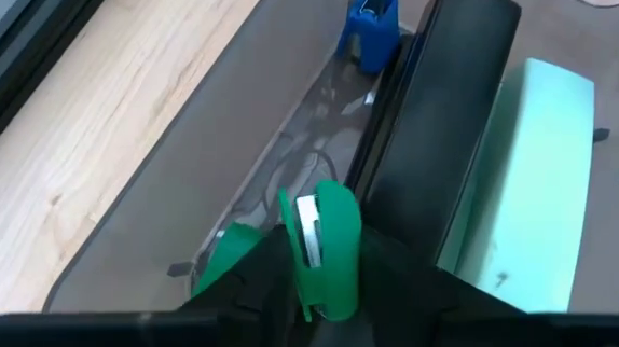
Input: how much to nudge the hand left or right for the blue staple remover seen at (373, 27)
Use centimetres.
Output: 2.5 cm to the right
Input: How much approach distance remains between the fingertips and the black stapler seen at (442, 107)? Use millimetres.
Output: roughly 23 mm
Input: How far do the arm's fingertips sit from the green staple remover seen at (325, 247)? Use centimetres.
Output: roughly 1.6 cm
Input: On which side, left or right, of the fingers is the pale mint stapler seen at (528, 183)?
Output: right
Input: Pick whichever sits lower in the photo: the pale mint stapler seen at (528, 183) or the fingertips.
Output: the fingertips
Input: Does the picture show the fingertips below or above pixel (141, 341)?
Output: above
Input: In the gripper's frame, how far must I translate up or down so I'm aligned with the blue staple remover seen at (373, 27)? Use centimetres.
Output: 6.4 cm up
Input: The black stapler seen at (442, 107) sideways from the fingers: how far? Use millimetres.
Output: 42 mm to the right
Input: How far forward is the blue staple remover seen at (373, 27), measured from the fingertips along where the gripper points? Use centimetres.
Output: roughly 5.8 cm
